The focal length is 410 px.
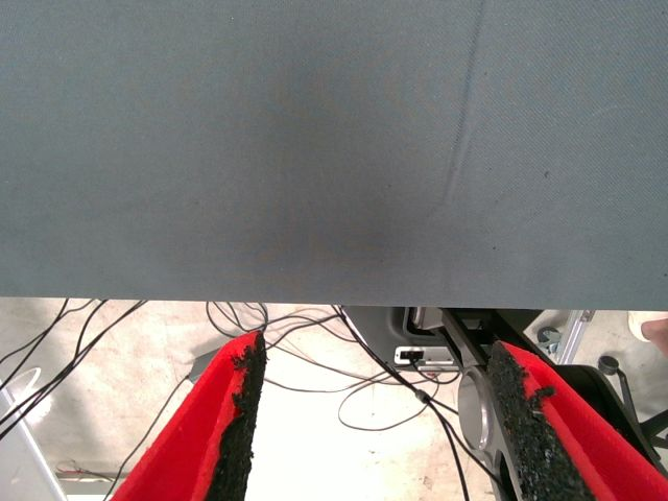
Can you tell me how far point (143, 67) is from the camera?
0.174m

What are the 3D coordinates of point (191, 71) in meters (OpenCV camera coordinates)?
(-0.065, -0.080, 0.175)

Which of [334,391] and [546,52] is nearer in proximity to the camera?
[546,52]

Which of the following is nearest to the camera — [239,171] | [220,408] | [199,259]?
[220,408]

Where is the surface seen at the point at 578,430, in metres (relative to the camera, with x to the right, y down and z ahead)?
(0.042, 0.031, 0.070)

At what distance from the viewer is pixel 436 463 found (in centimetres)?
178.4

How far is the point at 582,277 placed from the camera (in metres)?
0.234

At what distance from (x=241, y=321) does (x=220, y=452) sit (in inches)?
52.38

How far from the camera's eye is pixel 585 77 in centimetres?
18.0

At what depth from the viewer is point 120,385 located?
1.491 metres

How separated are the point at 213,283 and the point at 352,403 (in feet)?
4.767

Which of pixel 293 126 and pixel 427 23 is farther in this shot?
pixel 293 126

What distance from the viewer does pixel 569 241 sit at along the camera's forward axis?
0.222 m

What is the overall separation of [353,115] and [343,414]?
157.5cm

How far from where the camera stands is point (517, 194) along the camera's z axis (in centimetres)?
20.8

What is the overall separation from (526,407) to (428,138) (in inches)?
5.57

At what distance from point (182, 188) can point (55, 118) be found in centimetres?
6.2

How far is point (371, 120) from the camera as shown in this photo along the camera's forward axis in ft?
0.614

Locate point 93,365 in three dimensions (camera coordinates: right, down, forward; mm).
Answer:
(-888, 399, 1441)

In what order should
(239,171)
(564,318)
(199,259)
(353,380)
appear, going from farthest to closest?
(353,380) → (564,318) → (199,259) → (239,171)

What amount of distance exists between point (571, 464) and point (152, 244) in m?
0.209

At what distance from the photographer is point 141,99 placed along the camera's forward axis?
180 millimetres

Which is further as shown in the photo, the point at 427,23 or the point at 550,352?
the point at 550,352
